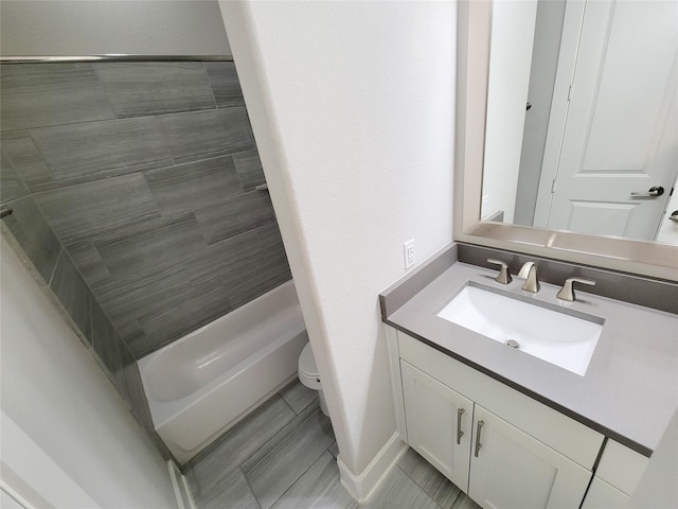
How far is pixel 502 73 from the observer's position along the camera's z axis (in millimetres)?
1062

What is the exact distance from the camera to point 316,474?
1.30m

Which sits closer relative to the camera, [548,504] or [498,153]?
[548,504]

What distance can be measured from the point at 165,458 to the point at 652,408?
1806 mm

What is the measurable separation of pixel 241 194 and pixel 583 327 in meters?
1.88

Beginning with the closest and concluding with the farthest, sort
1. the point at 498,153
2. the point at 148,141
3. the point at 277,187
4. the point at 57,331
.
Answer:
the point at 277,187 → the point at 57,331 → the point at 498,153 → the point at 148,141

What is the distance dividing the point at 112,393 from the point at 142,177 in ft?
3.48

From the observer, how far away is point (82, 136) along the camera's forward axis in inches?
50.9

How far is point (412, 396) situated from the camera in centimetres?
108

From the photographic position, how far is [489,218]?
1218 mm

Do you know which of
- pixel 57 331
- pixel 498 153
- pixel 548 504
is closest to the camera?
pixel 548 504

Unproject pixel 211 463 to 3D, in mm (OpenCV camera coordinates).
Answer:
(-661, 1084, 1415)

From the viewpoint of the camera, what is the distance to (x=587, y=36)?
0.89 meters

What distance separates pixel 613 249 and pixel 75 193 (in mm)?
2229

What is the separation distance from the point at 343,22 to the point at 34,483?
1093 mm

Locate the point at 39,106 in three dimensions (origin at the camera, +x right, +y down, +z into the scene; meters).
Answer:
(-1.31, -0.65, 1.20)

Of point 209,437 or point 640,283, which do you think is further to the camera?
point 209,437

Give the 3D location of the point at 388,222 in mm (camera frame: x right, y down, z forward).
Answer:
(164, -108, 911)

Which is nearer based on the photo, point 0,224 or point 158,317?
point 0,224

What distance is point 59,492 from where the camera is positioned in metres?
0.52

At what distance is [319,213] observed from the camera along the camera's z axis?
0.71 meters

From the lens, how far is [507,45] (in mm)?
1028

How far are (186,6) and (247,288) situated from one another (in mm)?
1735
